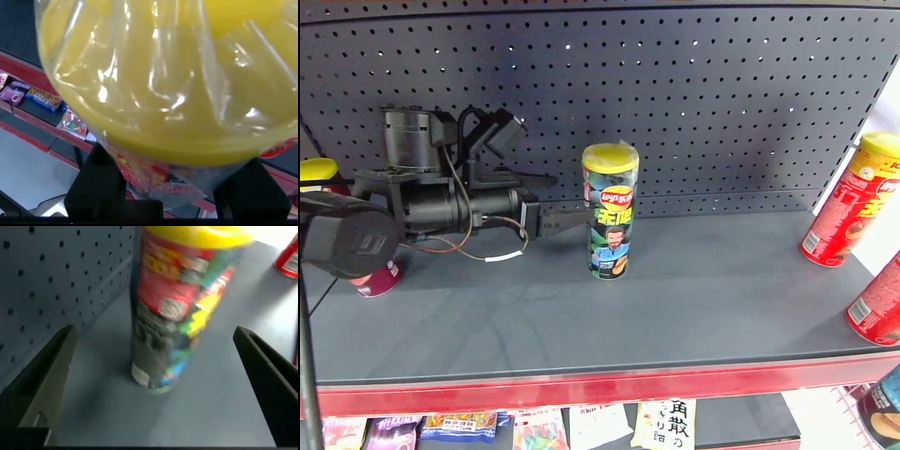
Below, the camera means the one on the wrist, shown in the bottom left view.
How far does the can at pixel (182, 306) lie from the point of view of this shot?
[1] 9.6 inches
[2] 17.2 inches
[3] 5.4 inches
[3]
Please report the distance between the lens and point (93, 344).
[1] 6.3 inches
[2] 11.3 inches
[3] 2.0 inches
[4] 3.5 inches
[2]
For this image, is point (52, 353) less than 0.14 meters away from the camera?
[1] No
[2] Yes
[2]
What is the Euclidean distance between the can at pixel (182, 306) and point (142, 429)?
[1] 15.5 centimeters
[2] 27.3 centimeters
[1]
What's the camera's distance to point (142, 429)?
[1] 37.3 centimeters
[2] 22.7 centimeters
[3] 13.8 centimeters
[2]
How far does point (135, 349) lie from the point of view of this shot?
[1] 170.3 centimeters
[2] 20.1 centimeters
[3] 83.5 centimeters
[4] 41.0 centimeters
[2]
